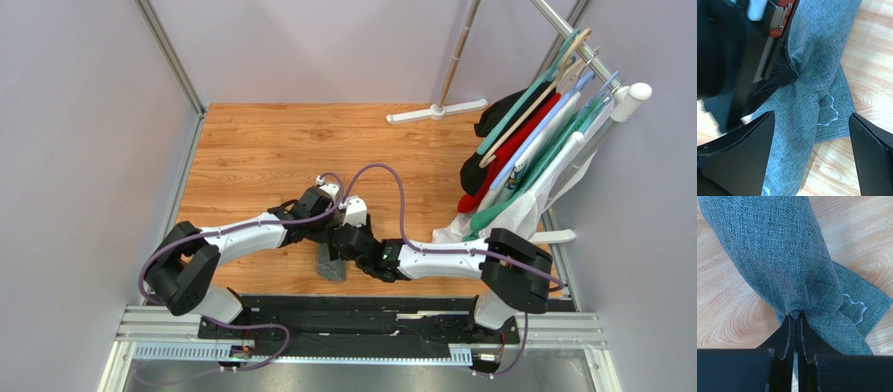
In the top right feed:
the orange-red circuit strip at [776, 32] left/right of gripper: left
